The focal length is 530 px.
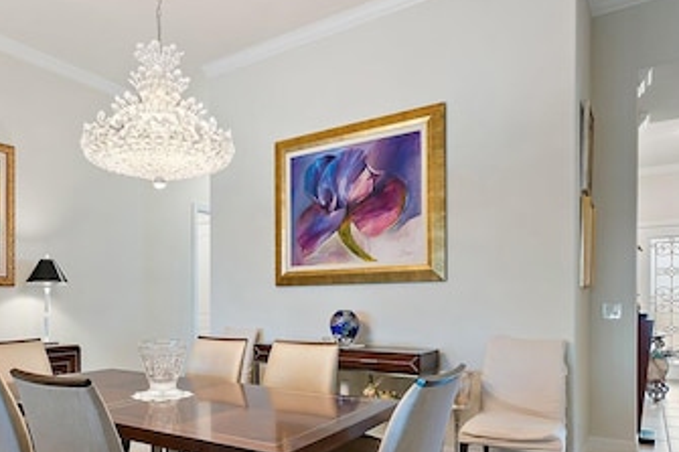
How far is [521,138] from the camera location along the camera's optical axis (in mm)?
3701

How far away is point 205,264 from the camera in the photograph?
5891 millimetres

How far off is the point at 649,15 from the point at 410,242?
7.40 ft

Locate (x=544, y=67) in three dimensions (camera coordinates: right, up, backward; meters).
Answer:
(1.21, 0.93, -3.71)

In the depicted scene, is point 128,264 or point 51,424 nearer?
point 51,424

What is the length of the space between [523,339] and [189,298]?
342 centimetres

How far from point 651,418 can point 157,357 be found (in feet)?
16.9

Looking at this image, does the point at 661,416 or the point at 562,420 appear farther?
the point at 661,416

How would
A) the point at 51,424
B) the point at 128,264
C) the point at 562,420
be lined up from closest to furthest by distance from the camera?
the point at 51,424, the point at 562,420, the point at 128,264

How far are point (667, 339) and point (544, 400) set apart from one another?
19.9 feet

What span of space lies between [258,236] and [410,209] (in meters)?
1.36

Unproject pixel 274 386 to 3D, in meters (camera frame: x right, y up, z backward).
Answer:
(-0.37, -0.91, -2.85)

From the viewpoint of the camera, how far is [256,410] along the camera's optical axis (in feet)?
6.73

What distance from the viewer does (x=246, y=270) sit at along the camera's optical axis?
4.59 meters

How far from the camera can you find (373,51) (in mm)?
4280

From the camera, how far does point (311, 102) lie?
4.49 metres

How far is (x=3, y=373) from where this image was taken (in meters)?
2.46

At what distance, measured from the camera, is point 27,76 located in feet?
14.7

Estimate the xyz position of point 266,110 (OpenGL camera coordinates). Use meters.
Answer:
(-0.67, 0.96, -4.70)

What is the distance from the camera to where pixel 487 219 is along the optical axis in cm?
373

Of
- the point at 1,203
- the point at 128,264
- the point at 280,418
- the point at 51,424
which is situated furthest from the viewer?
the point at 128,264

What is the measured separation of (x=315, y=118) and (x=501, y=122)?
1416 millimetres

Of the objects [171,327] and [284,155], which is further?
[171,327]
